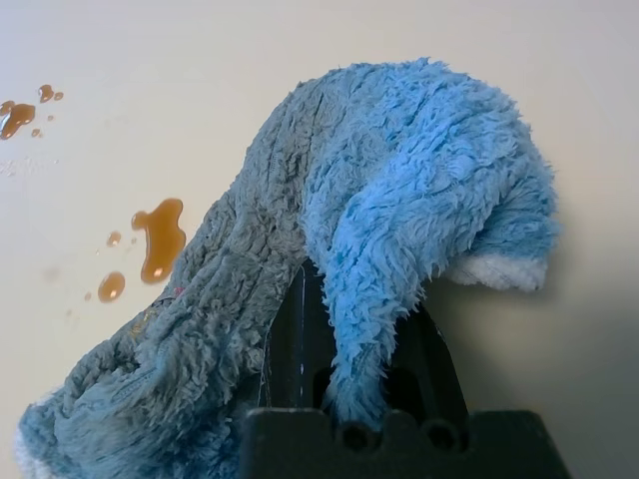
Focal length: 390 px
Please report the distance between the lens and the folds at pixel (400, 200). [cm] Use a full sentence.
The estimated depth of the folds at pixel (400, 200) from the camera is 8.5 centimeters.
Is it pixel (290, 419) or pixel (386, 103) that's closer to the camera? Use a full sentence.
The nearer to the camera, of pixel (290, 419) and pixel (386, 103), is pixel (290, 419).
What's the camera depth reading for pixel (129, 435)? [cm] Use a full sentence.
Pixel (129, 435) lies at roughly 8.5 centimeters from the camera.
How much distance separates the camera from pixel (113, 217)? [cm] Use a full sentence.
The depth at pixel (113, 217) is 17.7 centimeters.
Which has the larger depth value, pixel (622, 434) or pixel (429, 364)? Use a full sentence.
Measured from the camera, the farther of pixel (622, 434) and pixel (429, 364) is pixel (622, 434).
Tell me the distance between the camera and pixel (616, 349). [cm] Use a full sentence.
Pixel (616, 349) sits 10.7 centimeters from the camera.
